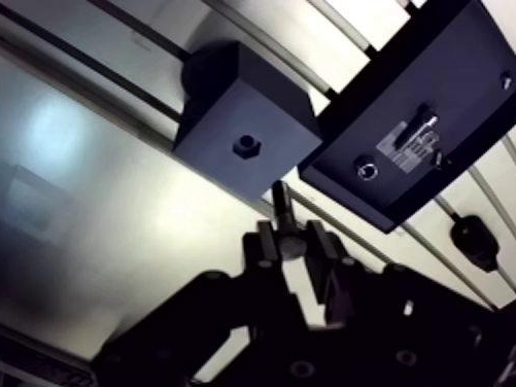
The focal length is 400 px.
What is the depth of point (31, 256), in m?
0.45
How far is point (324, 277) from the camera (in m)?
0.14
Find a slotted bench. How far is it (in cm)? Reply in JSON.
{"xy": [116, 55], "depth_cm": 29.5}
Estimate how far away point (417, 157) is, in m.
0.34
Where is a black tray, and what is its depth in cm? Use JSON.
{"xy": [465, 63], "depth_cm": 27.0}
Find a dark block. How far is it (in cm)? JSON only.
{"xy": [228, 107], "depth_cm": 24.7}
